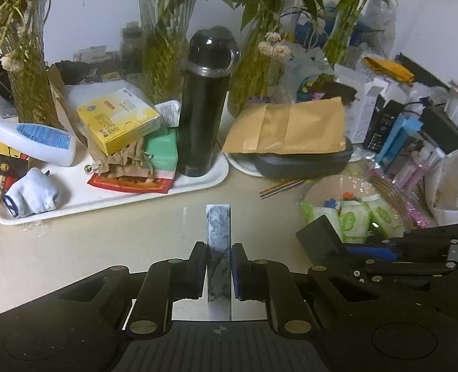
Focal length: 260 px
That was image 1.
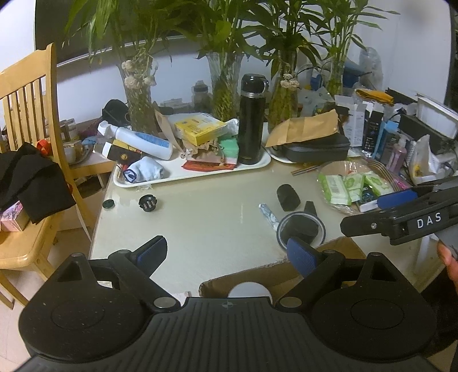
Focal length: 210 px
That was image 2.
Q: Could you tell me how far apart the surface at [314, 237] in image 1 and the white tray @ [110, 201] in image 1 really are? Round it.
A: Close to 12 inches.
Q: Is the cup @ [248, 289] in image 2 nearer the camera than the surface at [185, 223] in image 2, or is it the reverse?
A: The cup @ [248, 289] in image 2 is the nearer one.
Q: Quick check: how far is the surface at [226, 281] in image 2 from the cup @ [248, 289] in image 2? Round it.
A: Around 1 inch.
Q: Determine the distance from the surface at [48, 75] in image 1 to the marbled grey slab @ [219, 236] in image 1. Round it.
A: My estimate is 19 inches.
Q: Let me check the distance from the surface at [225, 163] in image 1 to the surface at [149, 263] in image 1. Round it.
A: Around 9 inches, point to point.
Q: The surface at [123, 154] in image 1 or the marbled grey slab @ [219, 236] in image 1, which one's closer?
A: That's the marbled grey slab @ [219, 236] in image 1.
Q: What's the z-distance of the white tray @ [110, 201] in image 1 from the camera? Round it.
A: The camera is 15 inches from the white tray @ [110, 201] in image 1.
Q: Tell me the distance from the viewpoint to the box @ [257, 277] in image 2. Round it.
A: 11 inches, roughly.
